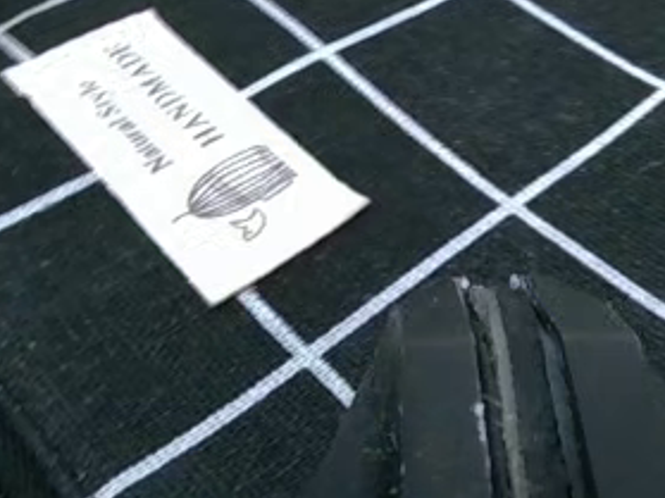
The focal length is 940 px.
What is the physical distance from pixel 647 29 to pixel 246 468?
97 millimetres

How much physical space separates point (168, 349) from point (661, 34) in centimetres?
9.3

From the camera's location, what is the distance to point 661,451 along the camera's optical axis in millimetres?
66

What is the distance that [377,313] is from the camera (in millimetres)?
115

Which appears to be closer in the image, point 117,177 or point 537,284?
point 537,284

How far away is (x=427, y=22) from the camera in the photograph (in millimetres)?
157

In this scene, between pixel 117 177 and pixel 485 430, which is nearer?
pixel 485 430

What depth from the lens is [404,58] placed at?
151 mm

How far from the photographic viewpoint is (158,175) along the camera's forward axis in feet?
0.444

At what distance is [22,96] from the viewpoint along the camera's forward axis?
15.1 centimetres

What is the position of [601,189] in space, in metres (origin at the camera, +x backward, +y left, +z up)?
(-0.125, -0.036, 0.008)

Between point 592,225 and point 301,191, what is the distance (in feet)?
0.129

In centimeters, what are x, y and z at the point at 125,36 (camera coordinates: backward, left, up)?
(-16.0, 3.5, 3.6)

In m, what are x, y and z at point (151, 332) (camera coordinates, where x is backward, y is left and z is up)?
(-0.115, 0.021, -0.010)

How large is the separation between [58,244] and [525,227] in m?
0.061

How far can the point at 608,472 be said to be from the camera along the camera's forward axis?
64 mm

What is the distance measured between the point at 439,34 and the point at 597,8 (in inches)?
1.08

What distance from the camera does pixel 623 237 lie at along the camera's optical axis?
0.391ft

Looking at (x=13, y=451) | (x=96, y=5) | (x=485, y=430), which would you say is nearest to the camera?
(x=485, y=430)

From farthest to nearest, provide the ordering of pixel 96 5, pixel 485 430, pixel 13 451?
1. pixel 96 5
2. pixel 13 451
3. pixel 485 430

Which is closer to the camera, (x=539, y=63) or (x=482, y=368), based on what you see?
(x=482, y=368)

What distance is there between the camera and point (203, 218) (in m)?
0.128

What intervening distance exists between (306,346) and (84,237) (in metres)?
0.036
